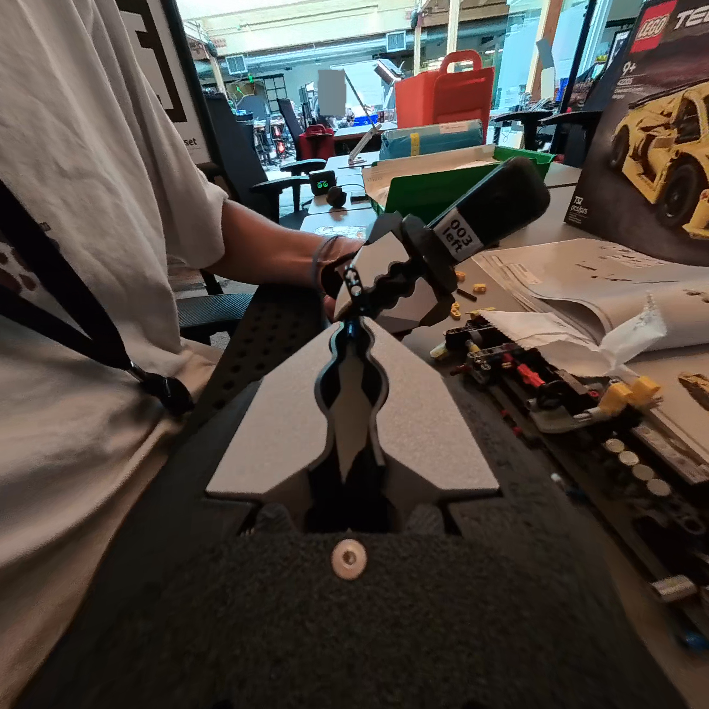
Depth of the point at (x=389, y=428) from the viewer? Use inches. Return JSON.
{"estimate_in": 3.1}
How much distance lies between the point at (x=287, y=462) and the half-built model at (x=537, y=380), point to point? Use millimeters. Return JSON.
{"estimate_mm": 199}
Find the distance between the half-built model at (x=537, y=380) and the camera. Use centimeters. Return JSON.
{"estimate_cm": 20.8}
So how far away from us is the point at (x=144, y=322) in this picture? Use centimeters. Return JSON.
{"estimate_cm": 25.1}
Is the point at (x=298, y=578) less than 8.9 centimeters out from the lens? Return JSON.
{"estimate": true}
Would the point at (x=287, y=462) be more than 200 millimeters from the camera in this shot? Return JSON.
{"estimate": false}
